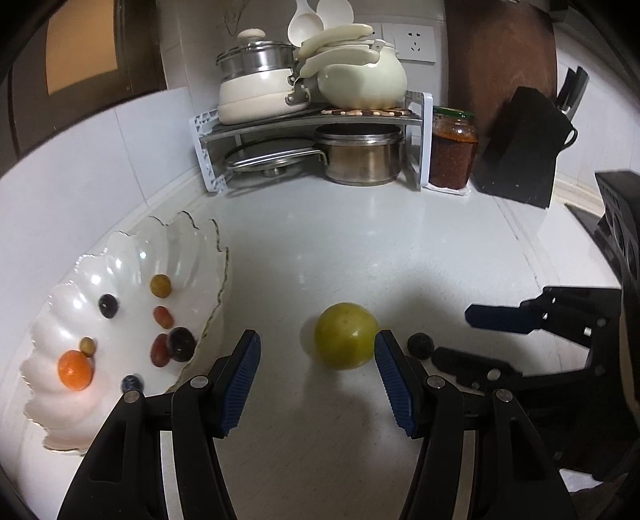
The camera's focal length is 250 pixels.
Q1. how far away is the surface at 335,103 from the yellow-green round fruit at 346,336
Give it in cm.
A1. 38.4 cm

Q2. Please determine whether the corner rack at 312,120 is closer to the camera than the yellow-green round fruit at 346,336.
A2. nope

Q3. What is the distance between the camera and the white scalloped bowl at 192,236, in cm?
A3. 23.9 cm

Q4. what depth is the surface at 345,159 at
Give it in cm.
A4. 37.6 cm

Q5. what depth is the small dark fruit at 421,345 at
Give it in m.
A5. 0.168 m

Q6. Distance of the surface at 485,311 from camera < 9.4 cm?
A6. nope

